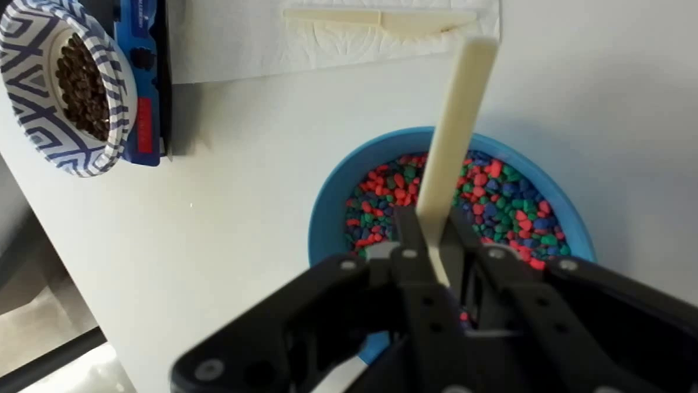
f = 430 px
What's the range from the camera to the handle located at [453, 121]? Answer in millimeters. Format: JSON -> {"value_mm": 139}
checking depth order, the cream knife located at [380, 18] or the napkin located at [228, 33] nearer the camera? Format: JSON -> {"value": "cream knife"}
Please compute the straight-line distance between the napkin located at [228, 33] and the handle located at [453, 121]. Answer in millimeters. Format: JSON -> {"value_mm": 281}
Is pixel [562, 261] nearer than 300 mm to the camera or not? Format: JSON -> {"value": true}
